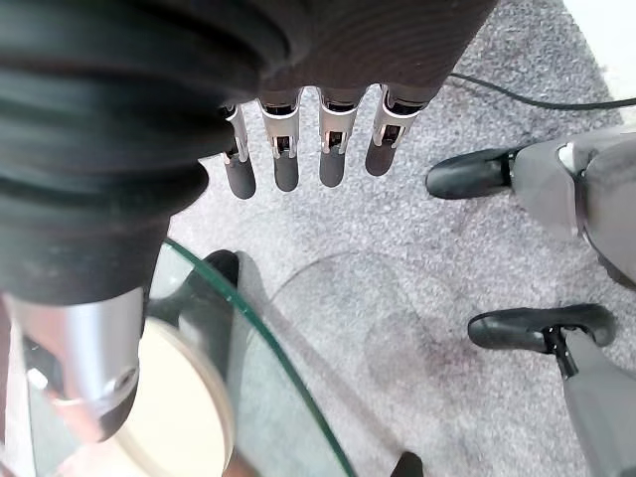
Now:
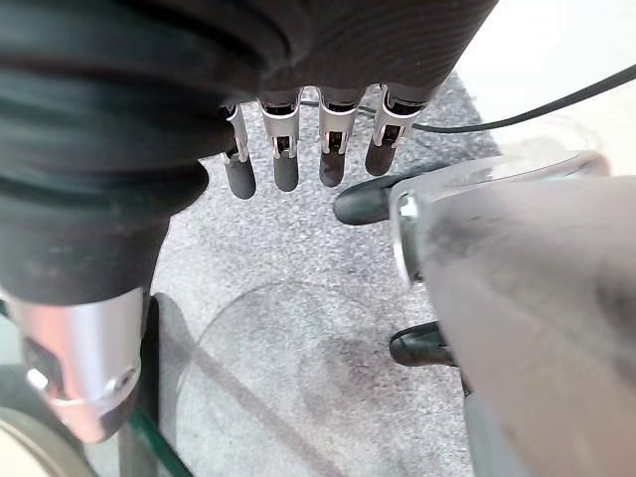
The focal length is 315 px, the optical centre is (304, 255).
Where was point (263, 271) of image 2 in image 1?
[342, 240]
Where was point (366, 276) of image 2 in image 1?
[451, 254]
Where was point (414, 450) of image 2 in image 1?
[479, 431]
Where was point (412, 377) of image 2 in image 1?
[488, 360]
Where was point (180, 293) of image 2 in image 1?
[259, 253]
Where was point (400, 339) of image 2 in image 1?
[483, 320]
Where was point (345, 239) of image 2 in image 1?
[433, 214]
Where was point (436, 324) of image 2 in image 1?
[526, 310]
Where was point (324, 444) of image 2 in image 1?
[384, 411]
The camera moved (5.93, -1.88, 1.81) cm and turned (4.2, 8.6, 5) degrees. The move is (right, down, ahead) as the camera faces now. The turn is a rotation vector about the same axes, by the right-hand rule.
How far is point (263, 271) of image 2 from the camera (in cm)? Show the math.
Same point in image 1: (342, 240)
Lens distortion: small
Corrected for the turn = (342, 240) rotated by (-4.2, -8.6, -5) degrees = (294, 262)
Disparity in x = 294 - 263 = 31 px
Pixels from centre = 294 - 304 = -10 px
Depth = (focal length * move right - pixels from centre * move ahead) / disparity = (315 * 5.93 - (-10) * 1.81) / 31 = (1867.95 - (-18.1)) / 31 = 1886.05 / 31 = 60.8 cm
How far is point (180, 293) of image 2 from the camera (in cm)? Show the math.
Same point in image 1: (259, 253)
Lens distortion: small
Corrected for the turn = (259, 253) rotated by (-4.2, -8.6, -5) degrees = (210, 283)
Disparity in x = 210 - 180 = 30 px
Pixels from centre = 210 - 304 = -94 px
Depth = (focal length * move right - pixels from centre * move ahead) / disparity = (315 * 5.93 - (-94) * 1.81) / 30 = (1867.95 - (-170.14)) / 30 = 2038.09 / 30 = 67.9 cm
